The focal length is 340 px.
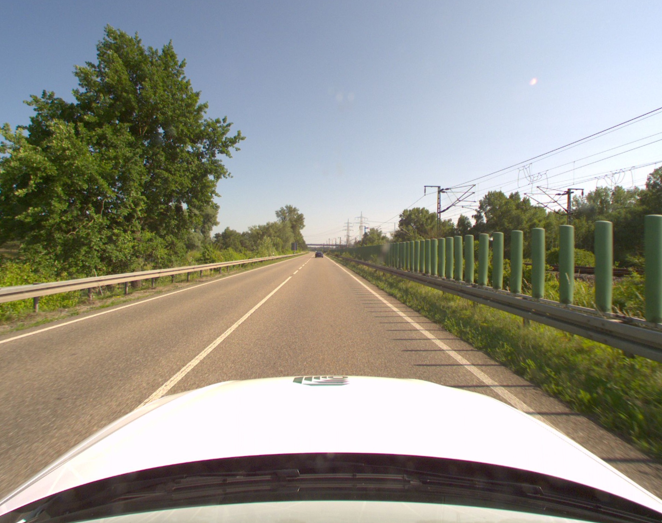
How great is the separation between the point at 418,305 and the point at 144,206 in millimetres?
13634

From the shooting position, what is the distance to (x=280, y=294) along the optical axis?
11.8m

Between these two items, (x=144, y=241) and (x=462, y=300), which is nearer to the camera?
(x=462, y=300)

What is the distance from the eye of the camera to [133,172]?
14.4 metres

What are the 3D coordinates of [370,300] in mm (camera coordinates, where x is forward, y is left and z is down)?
(10123, -1159, 1152)

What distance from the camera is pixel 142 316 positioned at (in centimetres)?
775

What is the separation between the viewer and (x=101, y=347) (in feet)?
17.2

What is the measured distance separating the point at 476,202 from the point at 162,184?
28.4 meters

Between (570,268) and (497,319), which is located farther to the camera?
(497,319)

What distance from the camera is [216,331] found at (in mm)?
6238

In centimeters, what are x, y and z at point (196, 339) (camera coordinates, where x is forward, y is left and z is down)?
(575, 233, 132)

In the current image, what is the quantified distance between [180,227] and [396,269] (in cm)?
1407

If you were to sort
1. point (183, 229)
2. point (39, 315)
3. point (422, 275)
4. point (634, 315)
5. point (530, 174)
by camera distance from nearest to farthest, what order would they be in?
point (634, 315) < point (39, 315) < point (422, 275) < point (183, 229) < point (530, 174)

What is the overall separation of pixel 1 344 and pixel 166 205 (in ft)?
55.9

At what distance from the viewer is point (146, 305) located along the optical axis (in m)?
9.44

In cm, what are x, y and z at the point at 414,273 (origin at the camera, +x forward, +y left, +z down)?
(1400, -341, 47)

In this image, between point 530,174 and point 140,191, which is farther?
point 530,174

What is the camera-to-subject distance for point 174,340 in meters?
5.68

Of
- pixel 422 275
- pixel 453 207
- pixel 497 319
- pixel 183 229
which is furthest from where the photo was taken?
pixel 453 207

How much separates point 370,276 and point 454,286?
9.20m

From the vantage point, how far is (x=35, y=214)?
1117cm

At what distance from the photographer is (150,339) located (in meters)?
5.77

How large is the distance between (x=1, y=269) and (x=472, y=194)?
36.0 metres
